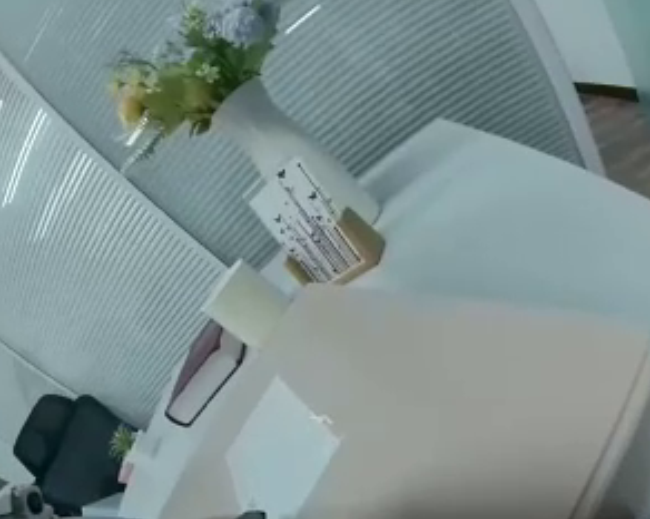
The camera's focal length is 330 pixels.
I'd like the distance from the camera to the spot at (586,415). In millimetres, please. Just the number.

51

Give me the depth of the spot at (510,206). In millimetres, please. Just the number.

244

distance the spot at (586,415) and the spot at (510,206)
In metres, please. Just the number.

0.226

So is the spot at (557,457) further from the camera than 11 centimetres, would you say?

No

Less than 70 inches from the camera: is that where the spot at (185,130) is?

Yes

